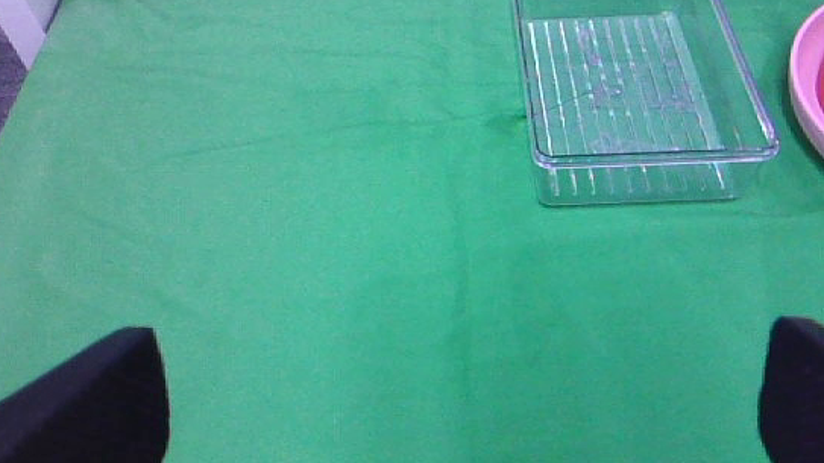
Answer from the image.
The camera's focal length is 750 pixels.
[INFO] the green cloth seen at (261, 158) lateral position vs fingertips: left 0.122 meters
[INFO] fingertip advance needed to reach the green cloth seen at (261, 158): 0.346 meters
